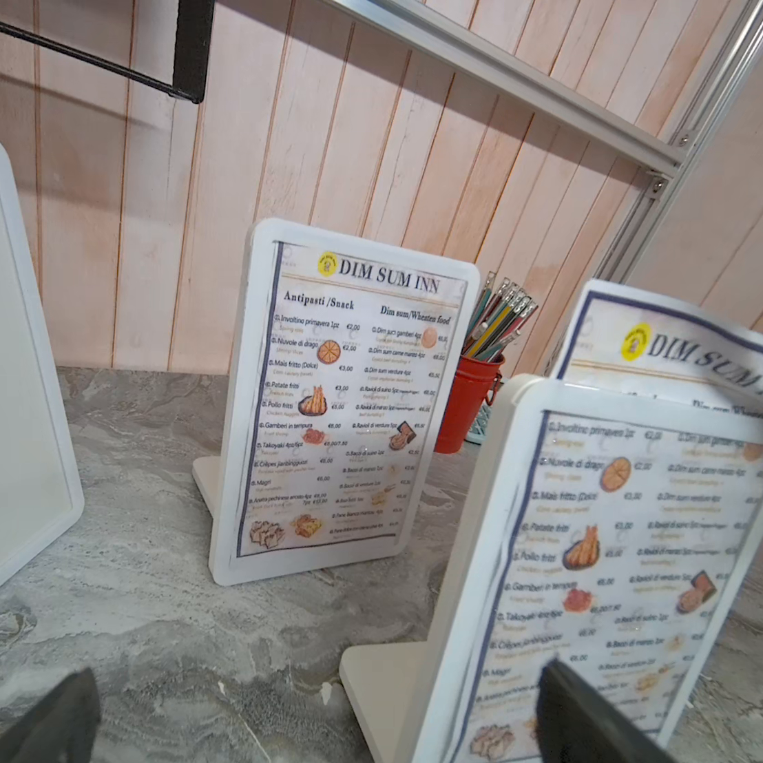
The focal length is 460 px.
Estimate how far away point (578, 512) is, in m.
0.18
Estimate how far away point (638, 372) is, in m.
0.17
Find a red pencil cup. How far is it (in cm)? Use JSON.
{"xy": [476, 383], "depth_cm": 49.2}
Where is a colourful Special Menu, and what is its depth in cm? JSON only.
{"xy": [361, 319], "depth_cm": 27.0}
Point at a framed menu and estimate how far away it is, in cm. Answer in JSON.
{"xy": [624, 497], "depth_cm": 18.1}
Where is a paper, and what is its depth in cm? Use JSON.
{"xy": [642, 346], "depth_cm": 16.8}
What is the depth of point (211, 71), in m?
0.43
